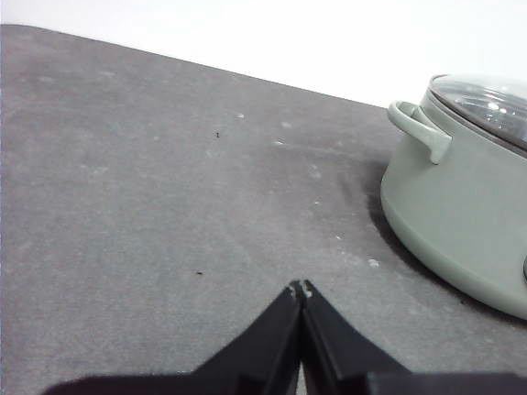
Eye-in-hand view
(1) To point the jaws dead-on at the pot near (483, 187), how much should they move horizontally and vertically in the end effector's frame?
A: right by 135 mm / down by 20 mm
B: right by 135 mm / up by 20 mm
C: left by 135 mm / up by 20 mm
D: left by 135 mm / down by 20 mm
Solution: A
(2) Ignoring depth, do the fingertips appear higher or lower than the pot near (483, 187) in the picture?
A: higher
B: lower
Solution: B
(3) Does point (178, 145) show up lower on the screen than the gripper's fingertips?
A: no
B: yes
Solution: A
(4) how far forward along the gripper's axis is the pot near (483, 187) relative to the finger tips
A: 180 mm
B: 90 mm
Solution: A
